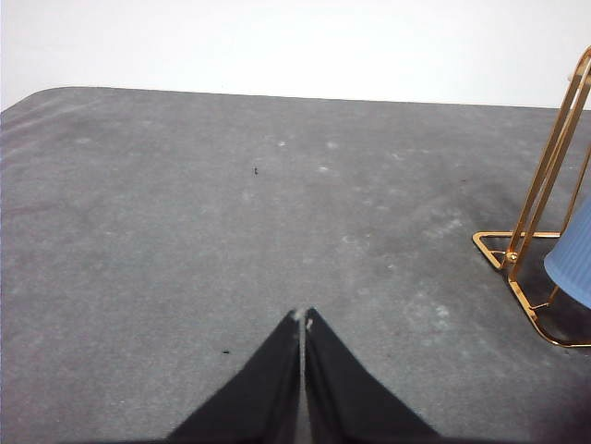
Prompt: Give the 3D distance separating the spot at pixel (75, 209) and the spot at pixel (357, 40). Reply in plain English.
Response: Somewhere around 19.3 inches.

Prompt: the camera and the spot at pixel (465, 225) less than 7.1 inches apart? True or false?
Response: false

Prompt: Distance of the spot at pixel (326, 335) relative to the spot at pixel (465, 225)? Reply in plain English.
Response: Around 13.1 inches, point to point.

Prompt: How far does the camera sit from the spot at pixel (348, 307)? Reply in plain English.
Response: Around 11.7 inches.

